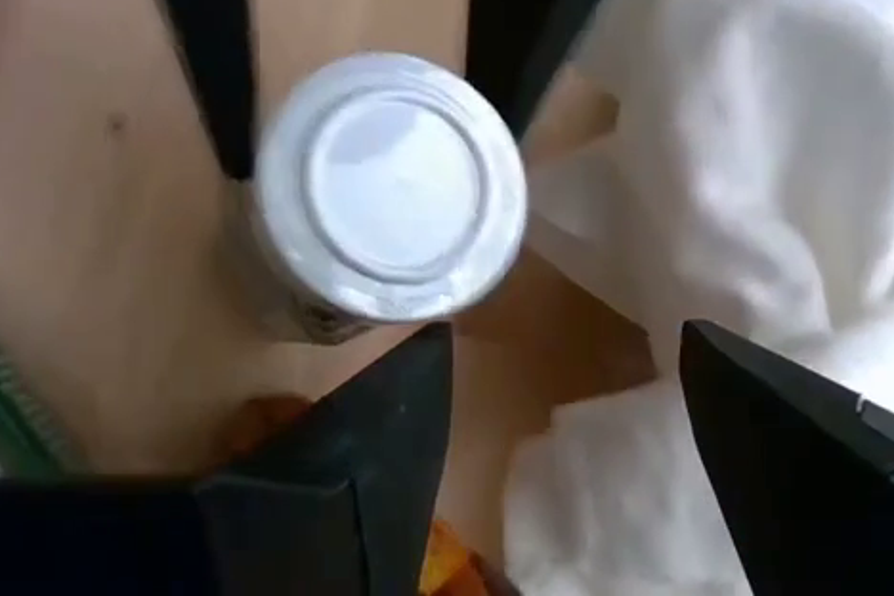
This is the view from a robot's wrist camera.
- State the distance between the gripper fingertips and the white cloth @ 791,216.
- Around 6.2 centimetres, I'd say.
